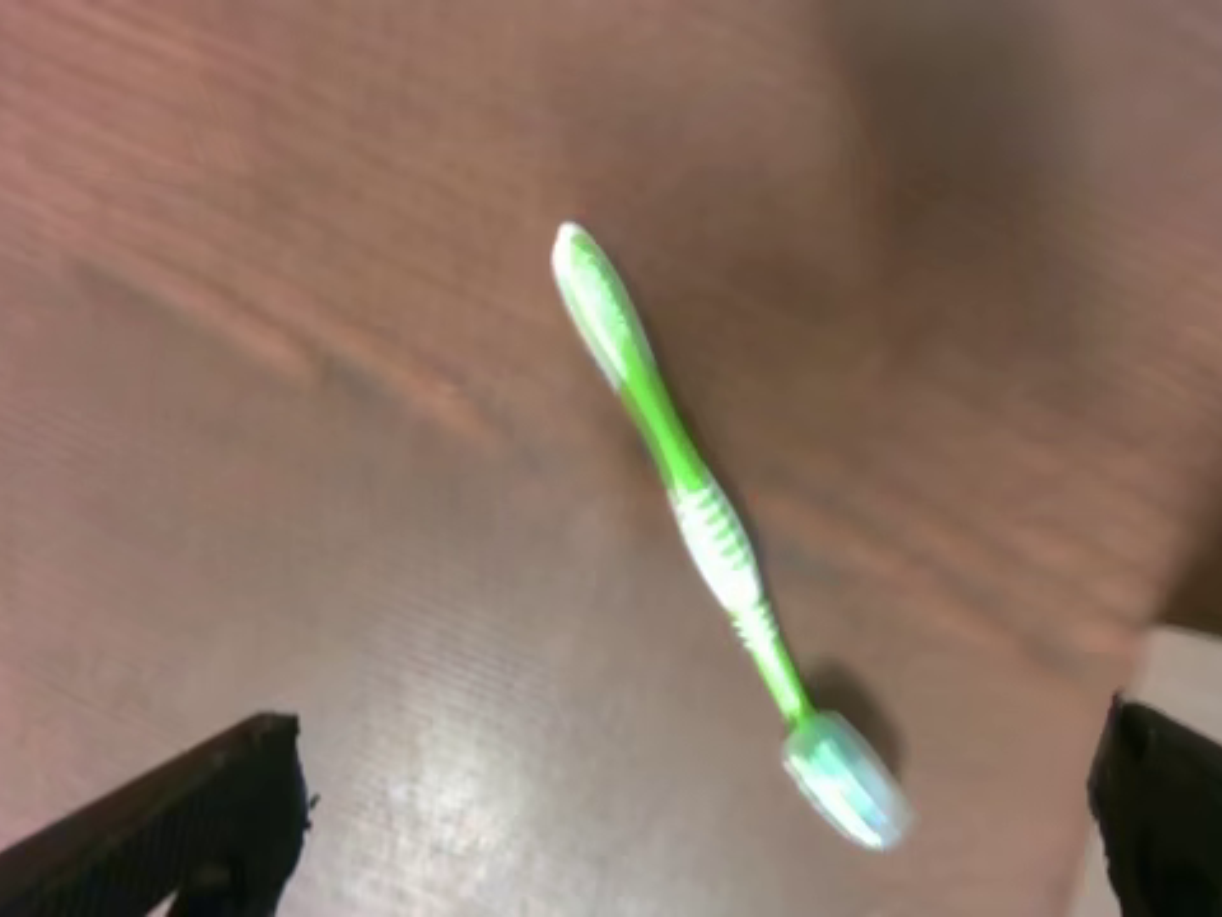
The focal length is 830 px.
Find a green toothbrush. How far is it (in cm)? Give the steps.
Location: (849, 788)
Edges: (553, 250), (880, 846)
Apparent span = √((880 - 553)² + (846 - 250)²) = 680 px
Physical span ≈ 19.0 cm
Depth = focal length × physical span / apparent span = 830 × 19.0 / 680 = 23.2 cm
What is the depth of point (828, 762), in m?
0.216
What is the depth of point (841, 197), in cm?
24.8
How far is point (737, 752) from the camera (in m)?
0.236
